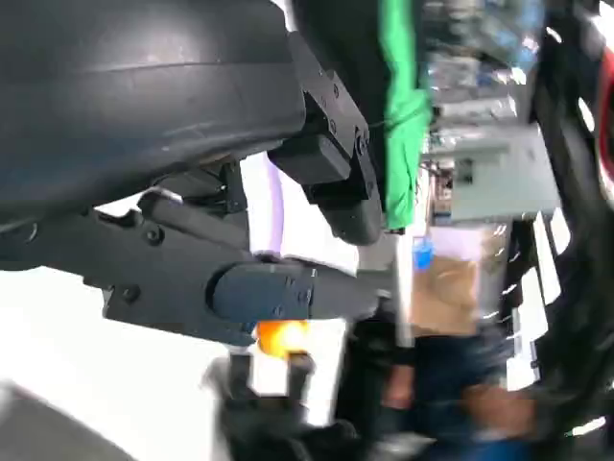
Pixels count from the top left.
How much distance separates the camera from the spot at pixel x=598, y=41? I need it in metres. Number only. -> 4.208
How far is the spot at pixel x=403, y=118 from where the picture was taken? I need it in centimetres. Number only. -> 92.1
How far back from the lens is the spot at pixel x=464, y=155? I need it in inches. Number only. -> 59.7
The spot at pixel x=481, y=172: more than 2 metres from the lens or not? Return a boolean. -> False
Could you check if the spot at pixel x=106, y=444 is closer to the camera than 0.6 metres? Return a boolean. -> True
